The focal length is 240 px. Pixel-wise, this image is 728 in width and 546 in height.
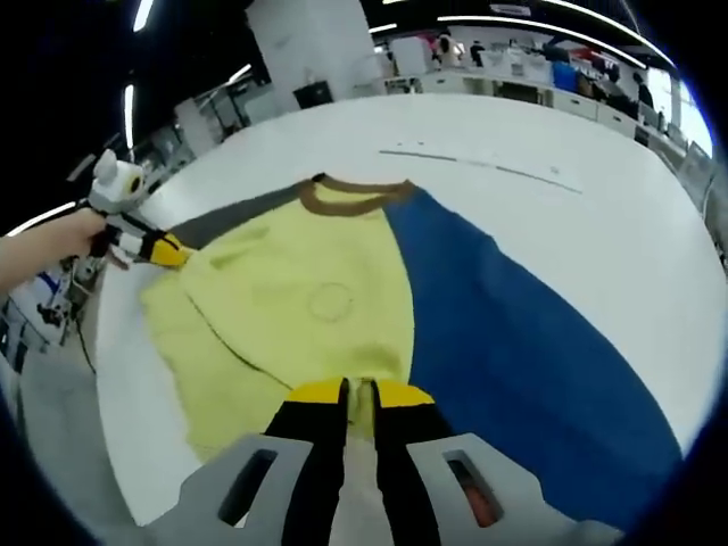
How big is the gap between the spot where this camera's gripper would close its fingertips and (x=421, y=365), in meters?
0.024

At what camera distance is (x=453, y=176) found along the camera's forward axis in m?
0.242

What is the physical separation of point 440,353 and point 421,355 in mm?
11

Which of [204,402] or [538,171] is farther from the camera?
[538,171]

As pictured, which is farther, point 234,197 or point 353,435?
point 234,197

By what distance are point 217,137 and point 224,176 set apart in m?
5.287

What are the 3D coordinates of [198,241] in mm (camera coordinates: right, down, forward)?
(-236, -46, 294)

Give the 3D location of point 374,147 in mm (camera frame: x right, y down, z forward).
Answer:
(24, -205, 355)

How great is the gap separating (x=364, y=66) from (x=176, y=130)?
14.202 feet

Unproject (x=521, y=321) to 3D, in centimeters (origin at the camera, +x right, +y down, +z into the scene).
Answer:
(9.6, 2.8, 11.8)

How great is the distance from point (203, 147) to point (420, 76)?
483.3 cm

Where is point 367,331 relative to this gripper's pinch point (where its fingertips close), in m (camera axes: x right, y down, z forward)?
(-0.007, -0.021, 0.011)

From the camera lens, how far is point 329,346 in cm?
13.7

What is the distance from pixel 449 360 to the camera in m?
0.116

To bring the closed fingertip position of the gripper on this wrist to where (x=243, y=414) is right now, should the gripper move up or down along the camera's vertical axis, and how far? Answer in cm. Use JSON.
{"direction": "down", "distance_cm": 2.5}

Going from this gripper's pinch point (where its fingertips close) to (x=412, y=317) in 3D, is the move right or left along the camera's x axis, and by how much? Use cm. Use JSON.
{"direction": "right", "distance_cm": 2.0}

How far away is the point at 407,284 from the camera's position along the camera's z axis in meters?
0.156

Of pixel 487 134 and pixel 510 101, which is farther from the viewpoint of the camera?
pixel 510 101

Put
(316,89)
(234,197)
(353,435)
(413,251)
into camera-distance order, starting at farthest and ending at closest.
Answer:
1. (316,89)
2. (234,197)
3. (413,251)
4. (353,435)

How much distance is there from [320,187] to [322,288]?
6.50 inches

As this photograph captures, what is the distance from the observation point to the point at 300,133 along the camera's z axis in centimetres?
59.4

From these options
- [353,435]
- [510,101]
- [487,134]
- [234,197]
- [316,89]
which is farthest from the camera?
[316,89]

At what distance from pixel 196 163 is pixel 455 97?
4.544 feet

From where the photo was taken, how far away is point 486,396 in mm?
97

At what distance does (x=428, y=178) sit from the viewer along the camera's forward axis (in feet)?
0.825

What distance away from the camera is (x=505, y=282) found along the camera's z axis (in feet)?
0.451

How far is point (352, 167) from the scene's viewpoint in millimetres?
317
